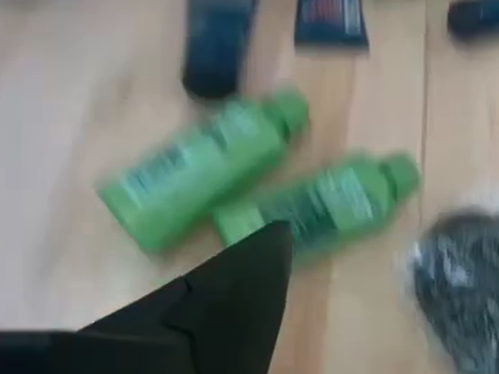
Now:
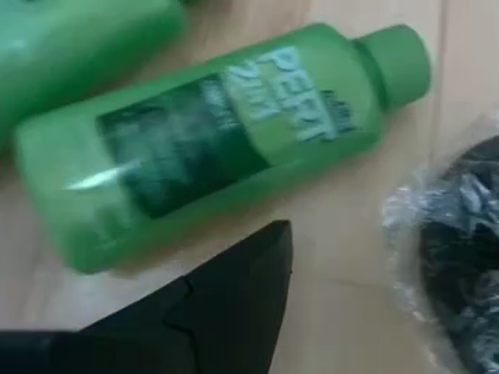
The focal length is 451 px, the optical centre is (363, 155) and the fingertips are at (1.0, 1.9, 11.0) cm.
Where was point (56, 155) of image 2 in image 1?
[239, 225]
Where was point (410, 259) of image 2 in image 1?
[410, 286]
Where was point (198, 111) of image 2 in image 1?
[306, 203]
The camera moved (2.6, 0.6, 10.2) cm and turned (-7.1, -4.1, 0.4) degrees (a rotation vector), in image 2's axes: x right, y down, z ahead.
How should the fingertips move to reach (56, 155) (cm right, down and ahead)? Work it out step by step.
Match in image 1: (239, 225)
Lens distortion: small
Without the rotation = (239, 225) rotated by (7.1, 4.1, -0.4) degrees = (275, 169)
Parallax in x = 275 - 56 = 219 px
Pixels from centre = 275 - 363 = -88 px
Depth = (focal length · move right - pixels from centre · move ahead) / parallax = (451 · 2.6 - (-88) · 10.2) / 219 = (1172.6 - (-897.6)) / 219 = 2070.2 / 219 = 9.5 cm
Right of the camera = (x - centre x) · depth / focal length = (56 - 363) · 9.5 / 451 = -6.5 cm
Down from the camera = (y - centre y) · depth / focal length = (155 - 155) · 9.5 / 451 = 0.0 cm
From the fingertips = (right, down, depth) - fingertips = (-6.5, 0.0, 9.5) - (1.0, 1.9, 11.0) = (-7.5, -1.9, -1.5) cm
Is that point where the fingertips would close? no
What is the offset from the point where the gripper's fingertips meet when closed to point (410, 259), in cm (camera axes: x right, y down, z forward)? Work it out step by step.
Match in image 1: (410, 286)
Lens distortion: small, but there's too little parallax to triangulate reliably
Depth by eye ≈ 12.7 cm
Right of the camera = (x - centre x) · depth / focal length = (410 - 363) · 12.7 / 451 = 1.3 cm
Down from the camera = (y - centre y) · depth / focal length = (259 - 155) · 12.7 / 451 = 2.9 cm
From the fingertips = (right, down, depth) - fingertips = (1.3, 2.9, 12.7) - (1.0, 1.9, 11.0) = (0.3, 1.0, 1.7) cm
Is that point where the fingertips would close? maybe
